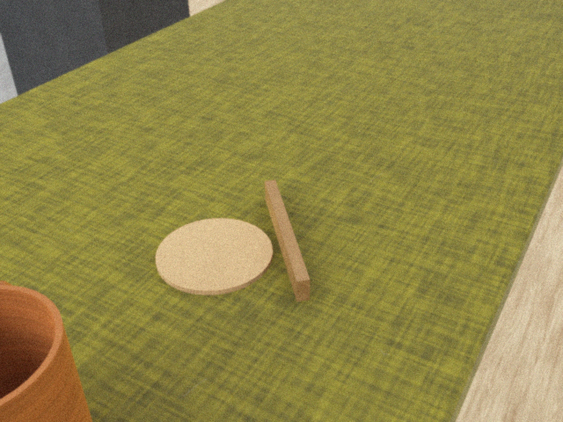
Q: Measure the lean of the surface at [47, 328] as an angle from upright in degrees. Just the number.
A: 0
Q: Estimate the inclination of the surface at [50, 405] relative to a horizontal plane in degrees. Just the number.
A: 90
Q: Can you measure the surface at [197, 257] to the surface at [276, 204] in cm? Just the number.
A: 7.7
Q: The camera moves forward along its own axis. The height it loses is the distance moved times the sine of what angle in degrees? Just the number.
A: 34
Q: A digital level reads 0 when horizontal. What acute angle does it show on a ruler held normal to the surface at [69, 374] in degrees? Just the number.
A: 0
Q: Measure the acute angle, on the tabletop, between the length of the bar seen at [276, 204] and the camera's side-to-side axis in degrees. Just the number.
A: 79
